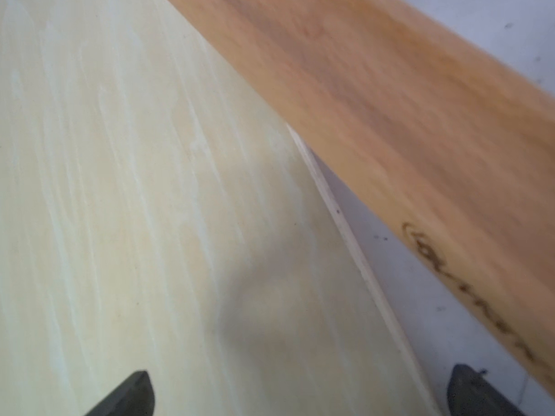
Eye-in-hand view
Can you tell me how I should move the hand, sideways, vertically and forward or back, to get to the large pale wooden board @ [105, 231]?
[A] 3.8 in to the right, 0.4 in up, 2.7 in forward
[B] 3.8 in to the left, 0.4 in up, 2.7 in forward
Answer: [B] 3.8 in to the left, 0.4 in up, 2.7 in forward
